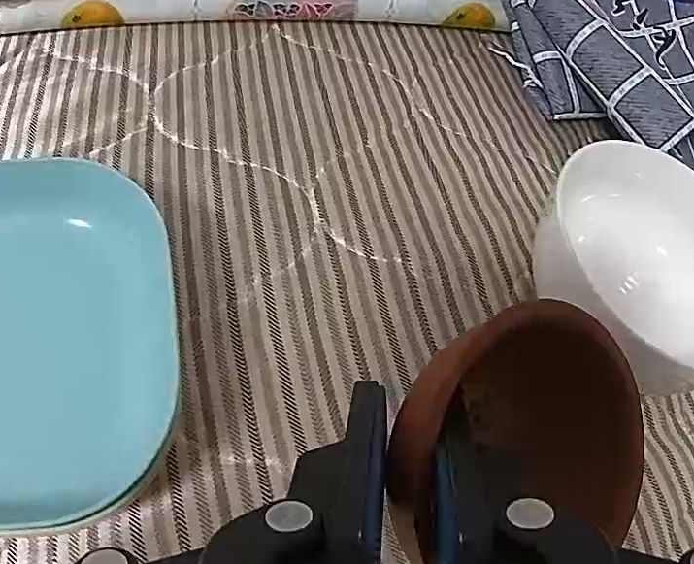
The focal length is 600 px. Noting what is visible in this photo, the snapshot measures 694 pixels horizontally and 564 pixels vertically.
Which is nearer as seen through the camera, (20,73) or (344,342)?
(344,342)

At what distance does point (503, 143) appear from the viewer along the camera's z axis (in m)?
0.329

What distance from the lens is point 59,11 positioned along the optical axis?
295 millimetres

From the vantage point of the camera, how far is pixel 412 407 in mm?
107

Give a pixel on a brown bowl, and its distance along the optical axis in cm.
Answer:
(539, 416), 13.8 cm

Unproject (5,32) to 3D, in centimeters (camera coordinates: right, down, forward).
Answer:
(-20.8, -14.4, 29.2)

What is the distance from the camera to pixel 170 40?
321 millimetres

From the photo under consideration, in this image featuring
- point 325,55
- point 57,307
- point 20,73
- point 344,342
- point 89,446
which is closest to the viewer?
point 89,446

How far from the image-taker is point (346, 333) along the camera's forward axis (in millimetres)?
245

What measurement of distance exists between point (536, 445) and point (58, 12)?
332mm

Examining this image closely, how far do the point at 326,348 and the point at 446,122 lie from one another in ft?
0.527

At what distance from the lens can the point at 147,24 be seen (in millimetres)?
323

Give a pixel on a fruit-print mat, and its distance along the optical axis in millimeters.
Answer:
(180,0), 316 millimeters

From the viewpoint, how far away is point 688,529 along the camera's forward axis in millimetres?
220

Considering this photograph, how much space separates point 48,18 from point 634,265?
35.3cm

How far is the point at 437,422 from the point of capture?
102mm

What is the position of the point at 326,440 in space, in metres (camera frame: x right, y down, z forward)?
(-0.008, 0.059, 0.218)

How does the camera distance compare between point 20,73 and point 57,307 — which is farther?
point 20,73

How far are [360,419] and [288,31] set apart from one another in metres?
0.304

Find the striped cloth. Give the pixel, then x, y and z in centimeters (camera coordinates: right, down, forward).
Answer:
(267, 175), at (-3.8, -5.1, 28.1)
